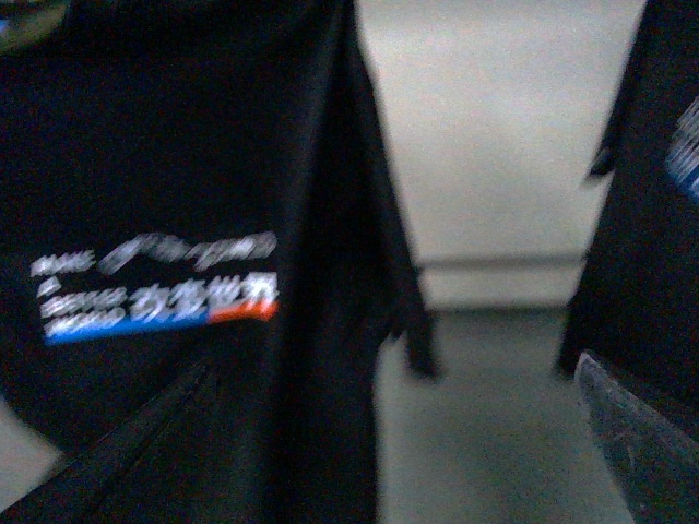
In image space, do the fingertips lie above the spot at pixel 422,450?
Yes.

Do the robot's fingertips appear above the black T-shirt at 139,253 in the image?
No.

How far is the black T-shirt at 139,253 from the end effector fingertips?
306 millimetres.

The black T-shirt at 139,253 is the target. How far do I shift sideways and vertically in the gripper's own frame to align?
Left: 178 millimetres / down: 95 millimetres.

